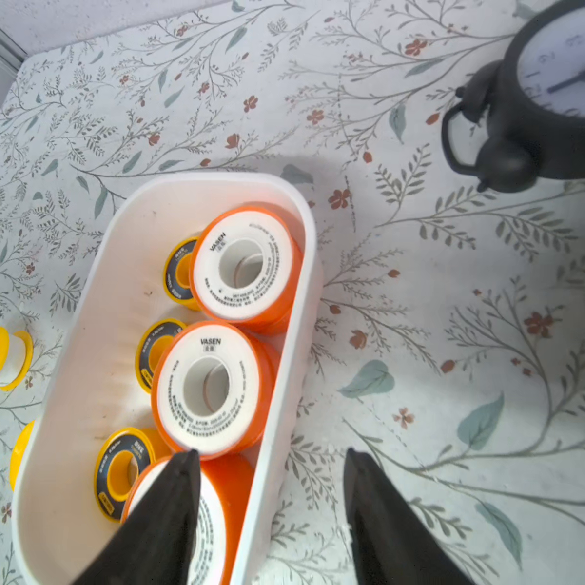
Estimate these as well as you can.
the white storage box located at [96, 399] separation from fingertips (metres) = 0.197
tool tip to the orange spool located at [246, 254] along axis (metres) = 0.138
the orange spool located at [246, 254] horizontal side vs hand = left
TCP lateral offset to the yellow sealing tape spool located at [178, 266] (metres; count right as positive) = -0.076
the yellow sealing tape spool located at [178, 266] ahead of fingertips along the tool axis (metres) = 0.181
